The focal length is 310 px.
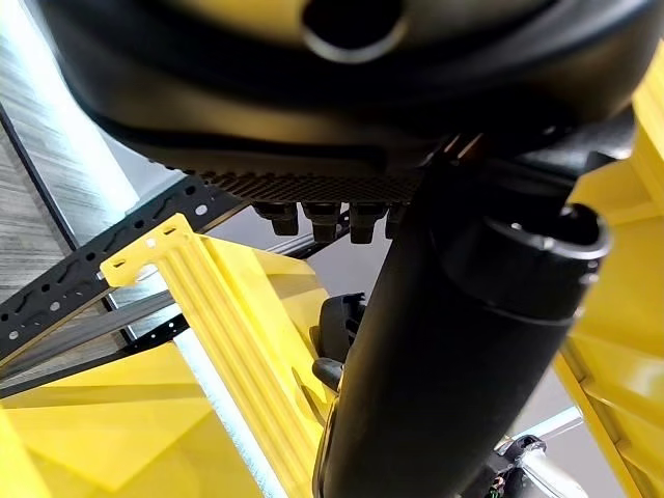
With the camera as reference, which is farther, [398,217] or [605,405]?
[605,405]

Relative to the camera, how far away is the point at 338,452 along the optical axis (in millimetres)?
78

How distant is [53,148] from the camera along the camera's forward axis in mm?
866

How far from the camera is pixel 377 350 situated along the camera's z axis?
6.1cm

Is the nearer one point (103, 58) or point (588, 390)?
point (103, 58)

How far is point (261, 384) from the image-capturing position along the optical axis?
24.9 cm

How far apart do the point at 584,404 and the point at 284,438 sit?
67.5 centimetres

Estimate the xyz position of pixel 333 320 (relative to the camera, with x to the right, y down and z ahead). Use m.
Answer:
(-0.018, 0.073, 0.388)

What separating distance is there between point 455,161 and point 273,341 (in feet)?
0.824

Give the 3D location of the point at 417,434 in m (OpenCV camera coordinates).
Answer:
(0.013, 0.034, 0.061)

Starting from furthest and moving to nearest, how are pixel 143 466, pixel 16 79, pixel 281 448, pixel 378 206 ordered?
pixel 16 79 > pixel 143 466 > pixel 281 448 > pixel 378 206

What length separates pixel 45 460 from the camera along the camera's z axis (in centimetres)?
39.5

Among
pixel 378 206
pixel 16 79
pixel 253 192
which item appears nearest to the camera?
pixel 253 192

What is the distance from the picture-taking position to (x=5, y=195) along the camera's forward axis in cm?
71.4

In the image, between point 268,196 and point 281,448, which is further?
point 281,448

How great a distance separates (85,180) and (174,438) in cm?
78.0

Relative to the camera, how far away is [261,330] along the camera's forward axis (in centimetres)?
26.4

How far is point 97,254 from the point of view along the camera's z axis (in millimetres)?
294

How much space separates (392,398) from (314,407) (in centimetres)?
23.9

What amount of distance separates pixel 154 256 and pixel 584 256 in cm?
30.9

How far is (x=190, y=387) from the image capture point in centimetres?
73.0

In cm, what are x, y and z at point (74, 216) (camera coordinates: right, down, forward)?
(-72.2, -11.7, 82.8)

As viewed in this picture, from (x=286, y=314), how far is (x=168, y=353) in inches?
21.57
